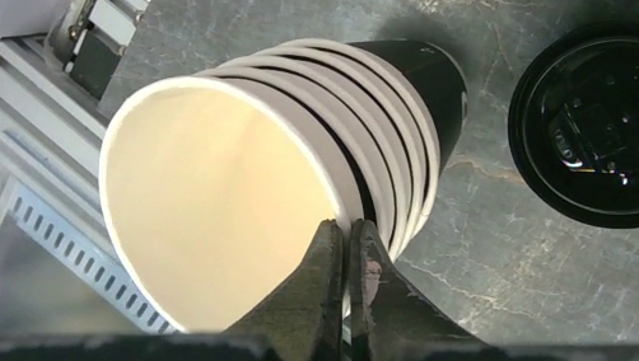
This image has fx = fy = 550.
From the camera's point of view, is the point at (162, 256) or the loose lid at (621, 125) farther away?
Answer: loose lid at (621, 125)
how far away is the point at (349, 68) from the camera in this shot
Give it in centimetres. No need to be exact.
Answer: 18
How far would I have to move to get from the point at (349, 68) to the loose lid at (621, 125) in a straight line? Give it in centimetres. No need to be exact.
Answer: 14
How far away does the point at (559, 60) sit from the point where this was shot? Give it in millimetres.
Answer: 235
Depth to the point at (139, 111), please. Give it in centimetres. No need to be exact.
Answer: 16
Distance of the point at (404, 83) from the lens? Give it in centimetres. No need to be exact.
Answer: 19
